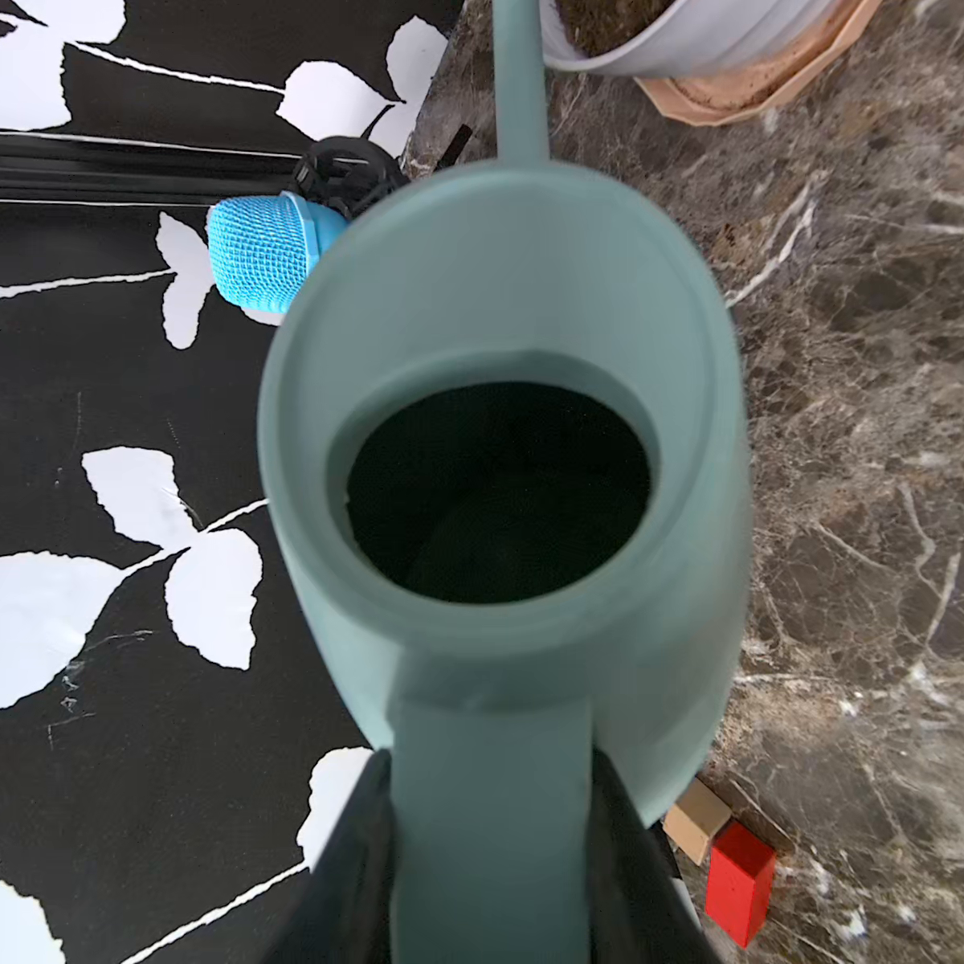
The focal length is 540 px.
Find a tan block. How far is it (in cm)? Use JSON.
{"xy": [698, 814], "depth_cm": 35.7}
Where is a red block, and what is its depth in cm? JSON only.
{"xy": [741, 875], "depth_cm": 33.3}
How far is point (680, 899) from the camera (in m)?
0.063
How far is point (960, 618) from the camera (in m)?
0.239
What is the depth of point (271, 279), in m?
0.221
